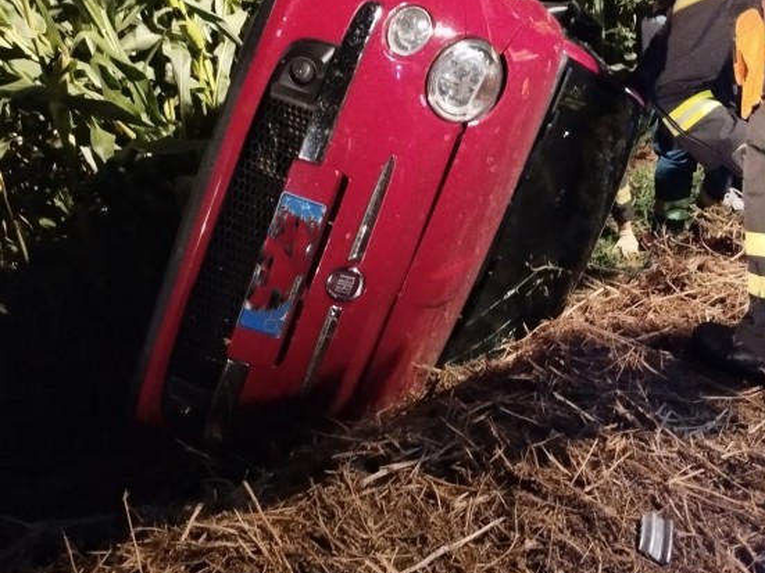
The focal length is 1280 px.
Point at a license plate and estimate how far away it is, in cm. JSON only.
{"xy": [282, 264], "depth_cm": 272.4}
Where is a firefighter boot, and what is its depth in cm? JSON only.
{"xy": [761, 346], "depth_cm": 318.5}
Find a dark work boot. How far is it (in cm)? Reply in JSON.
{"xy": [743, 358], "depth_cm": 317.7}
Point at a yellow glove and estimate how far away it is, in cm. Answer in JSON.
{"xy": [758, 63], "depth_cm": 300.9}
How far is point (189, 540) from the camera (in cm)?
275.4
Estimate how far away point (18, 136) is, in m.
3.31
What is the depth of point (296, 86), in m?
2.68
